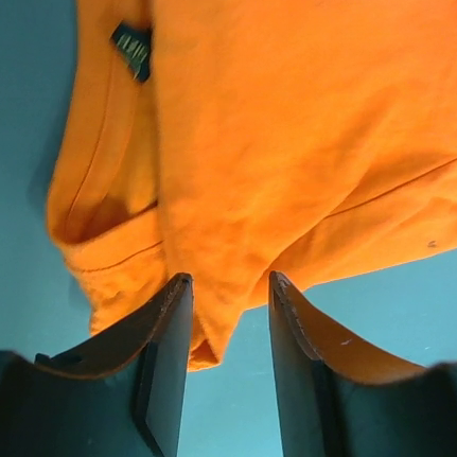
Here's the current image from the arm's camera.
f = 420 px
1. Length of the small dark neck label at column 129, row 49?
14 millimetres
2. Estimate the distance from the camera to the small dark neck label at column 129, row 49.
134 millimetres
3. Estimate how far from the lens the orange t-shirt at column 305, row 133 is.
176 millimetres
